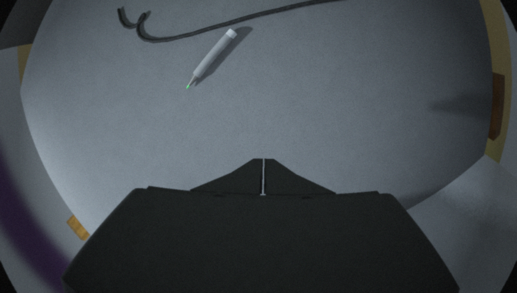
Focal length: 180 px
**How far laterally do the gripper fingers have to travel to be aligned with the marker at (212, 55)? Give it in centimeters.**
left by 6.6 cm

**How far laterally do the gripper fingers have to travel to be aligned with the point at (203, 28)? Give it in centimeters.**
left by 7.9 cm

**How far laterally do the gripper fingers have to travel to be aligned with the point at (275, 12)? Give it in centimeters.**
right by 1.3 cm

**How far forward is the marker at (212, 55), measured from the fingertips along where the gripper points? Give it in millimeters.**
around 116 mm

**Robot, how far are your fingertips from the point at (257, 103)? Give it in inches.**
around 5.2 in

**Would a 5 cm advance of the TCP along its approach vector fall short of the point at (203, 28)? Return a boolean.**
true

